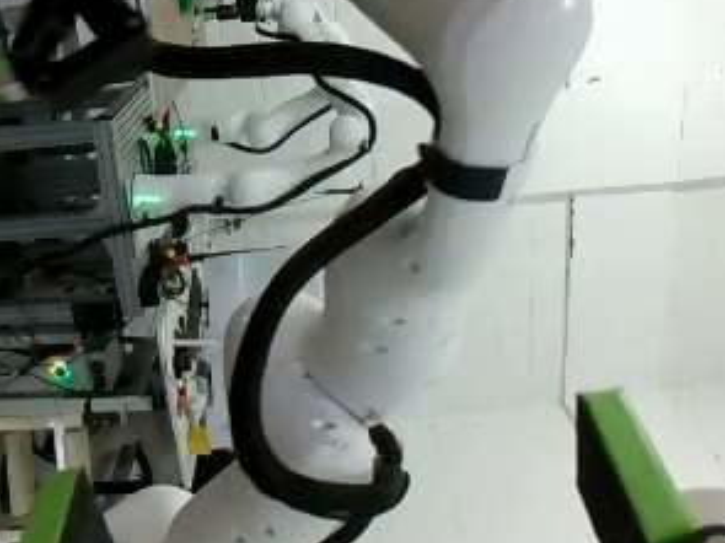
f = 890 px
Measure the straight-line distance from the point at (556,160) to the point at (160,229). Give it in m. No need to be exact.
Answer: 2.1 m.
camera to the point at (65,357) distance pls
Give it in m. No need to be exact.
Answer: 2.4 m.
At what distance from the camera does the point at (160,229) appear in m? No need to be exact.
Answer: 2.5 m.
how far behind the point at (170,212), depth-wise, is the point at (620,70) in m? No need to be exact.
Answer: 1.4 m.
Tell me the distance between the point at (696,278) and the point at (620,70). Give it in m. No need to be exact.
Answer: 1.1 m.
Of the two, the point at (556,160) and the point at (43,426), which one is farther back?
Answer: The point at (556,160).
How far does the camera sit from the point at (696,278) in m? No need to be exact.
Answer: 4.2 m.
